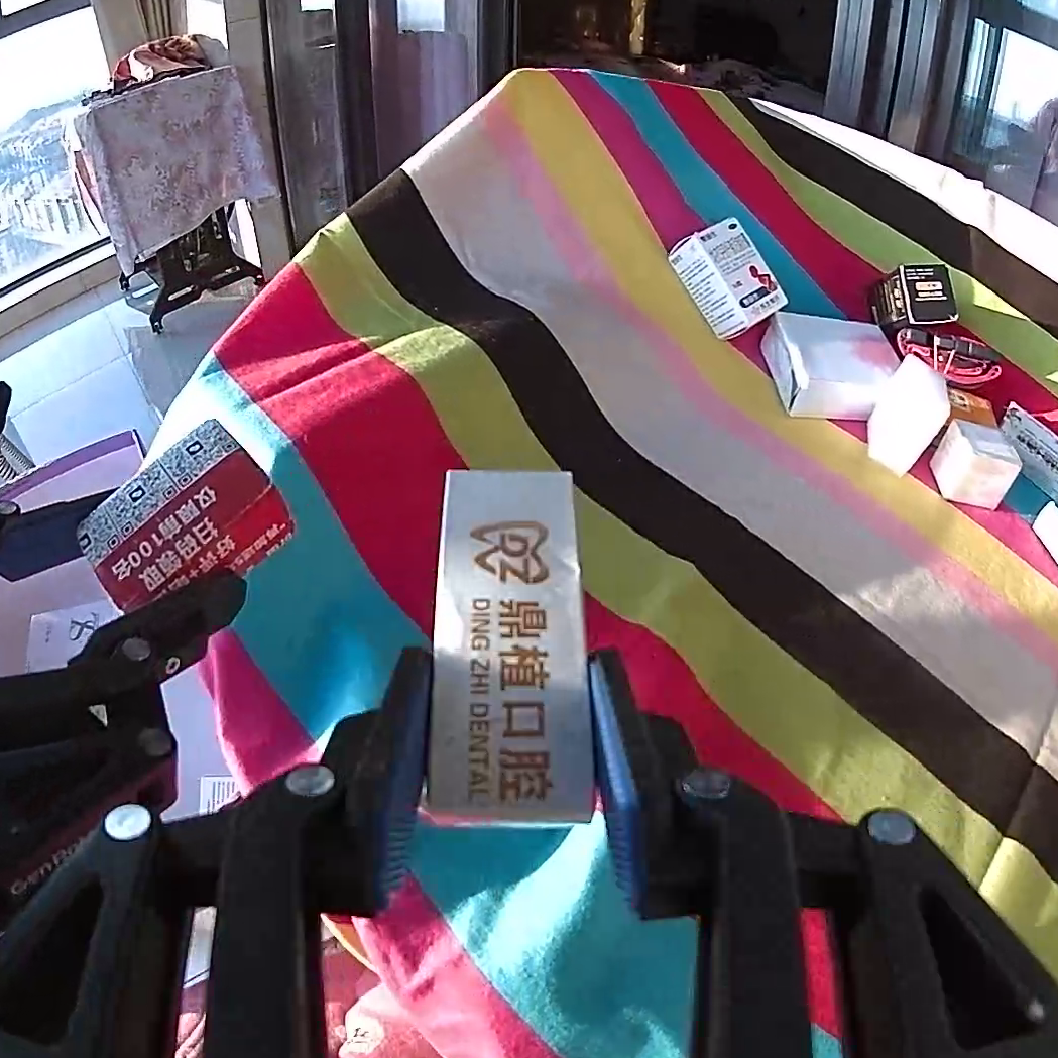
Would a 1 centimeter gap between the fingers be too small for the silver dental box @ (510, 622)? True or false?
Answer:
True.
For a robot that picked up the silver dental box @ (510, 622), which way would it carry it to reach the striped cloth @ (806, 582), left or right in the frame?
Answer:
Right.
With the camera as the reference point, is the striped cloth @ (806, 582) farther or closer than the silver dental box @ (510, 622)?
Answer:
Farther.
